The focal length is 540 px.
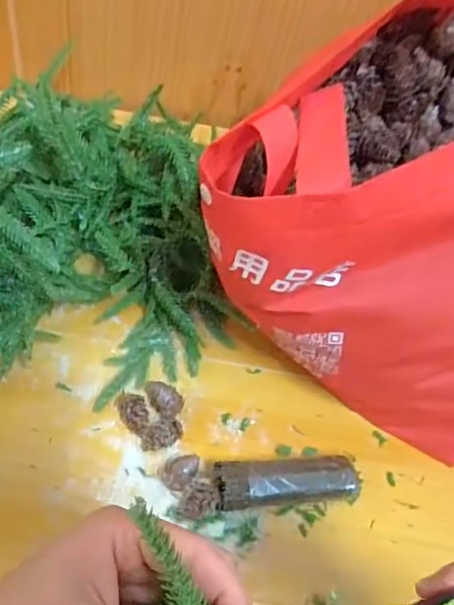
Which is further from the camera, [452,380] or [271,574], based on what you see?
[452,380]

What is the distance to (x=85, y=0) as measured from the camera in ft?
1.99

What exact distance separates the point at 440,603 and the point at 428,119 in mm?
415

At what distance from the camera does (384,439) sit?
48.3cm

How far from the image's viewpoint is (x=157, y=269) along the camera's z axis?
48.9 centimetres

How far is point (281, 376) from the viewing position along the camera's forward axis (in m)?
0.50

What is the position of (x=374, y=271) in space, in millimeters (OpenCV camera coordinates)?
(90, -11, 391)

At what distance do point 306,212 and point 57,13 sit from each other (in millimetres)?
421

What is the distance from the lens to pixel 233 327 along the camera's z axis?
1.730 ft

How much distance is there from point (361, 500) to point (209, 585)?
0.993 ft

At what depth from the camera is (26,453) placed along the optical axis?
404 millimetres

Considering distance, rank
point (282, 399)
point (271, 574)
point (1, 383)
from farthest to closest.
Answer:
point (282, 399) → point (1, 383) → point (271, 574)

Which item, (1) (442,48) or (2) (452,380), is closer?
(2) (452,380)

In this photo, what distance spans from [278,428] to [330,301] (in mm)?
127

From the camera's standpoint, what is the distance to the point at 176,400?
44.1 cm

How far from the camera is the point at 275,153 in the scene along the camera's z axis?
1.138ft

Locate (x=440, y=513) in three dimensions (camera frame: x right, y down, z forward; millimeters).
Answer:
(173, 177, 451)

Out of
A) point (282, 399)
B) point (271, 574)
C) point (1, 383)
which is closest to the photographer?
point (271, 574)

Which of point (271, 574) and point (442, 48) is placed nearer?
point (271, 574)

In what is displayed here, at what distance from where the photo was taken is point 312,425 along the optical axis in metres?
0.48

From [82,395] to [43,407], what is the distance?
0.04 metres

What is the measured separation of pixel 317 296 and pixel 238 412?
0.13m

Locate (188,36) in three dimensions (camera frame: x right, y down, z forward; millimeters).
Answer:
(-48, -242, 633)
